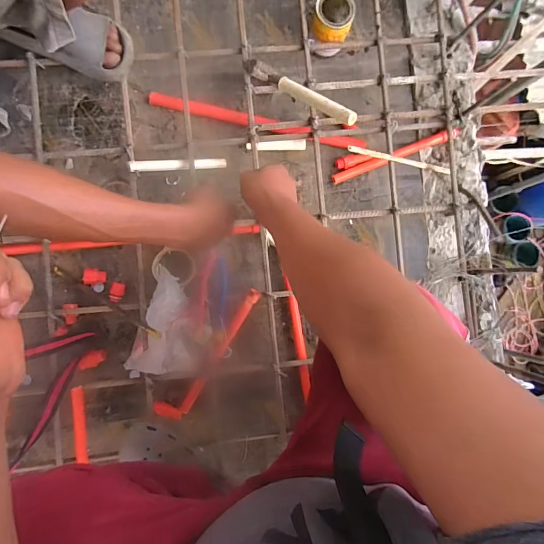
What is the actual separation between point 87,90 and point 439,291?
92.3cm

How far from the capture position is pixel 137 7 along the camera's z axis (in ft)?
2.699

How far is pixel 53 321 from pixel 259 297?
0.418 m

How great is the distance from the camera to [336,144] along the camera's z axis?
81.9cm

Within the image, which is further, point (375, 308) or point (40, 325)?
point (40, 325)

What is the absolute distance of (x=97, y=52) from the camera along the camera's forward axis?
733 mm

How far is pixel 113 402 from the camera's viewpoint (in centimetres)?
80.3

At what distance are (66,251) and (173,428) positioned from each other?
1.485 feet

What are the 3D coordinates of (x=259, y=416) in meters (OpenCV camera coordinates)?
(-0.028, 0.327, 0.829)

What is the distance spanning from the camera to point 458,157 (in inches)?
34.69

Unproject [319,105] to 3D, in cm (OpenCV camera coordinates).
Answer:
(9.6, -33.6, 73.8)

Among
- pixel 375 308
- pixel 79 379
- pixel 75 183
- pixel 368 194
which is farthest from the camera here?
pixel 368 194

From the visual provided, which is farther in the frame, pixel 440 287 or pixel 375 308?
pixel 440 287

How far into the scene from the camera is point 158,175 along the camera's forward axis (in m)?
0.827

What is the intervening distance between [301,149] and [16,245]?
650 millimetres

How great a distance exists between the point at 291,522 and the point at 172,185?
2.313 ft

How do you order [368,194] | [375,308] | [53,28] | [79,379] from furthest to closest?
[368,194]
[79,379]
[53,28]
[375,308]

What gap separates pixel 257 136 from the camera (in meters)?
0.781

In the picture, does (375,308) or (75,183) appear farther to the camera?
(75,183)

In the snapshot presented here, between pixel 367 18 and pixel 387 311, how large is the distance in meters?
0.848

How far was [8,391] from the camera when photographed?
25.0 centimetres

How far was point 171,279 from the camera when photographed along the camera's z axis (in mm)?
731

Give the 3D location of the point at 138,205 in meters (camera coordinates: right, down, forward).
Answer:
(-0.164, -0.081, 0.448)
